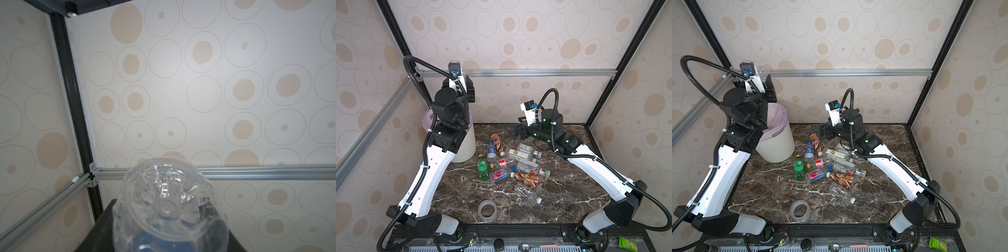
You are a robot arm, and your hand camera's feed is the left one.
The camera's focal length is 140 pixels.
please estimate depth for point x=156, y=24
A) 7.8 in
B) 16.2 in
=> B
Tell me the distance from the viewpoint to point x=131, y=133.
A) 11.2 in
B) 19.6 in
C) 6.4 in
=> B
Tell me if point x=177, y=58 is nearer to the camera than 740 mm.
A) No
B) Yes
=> B
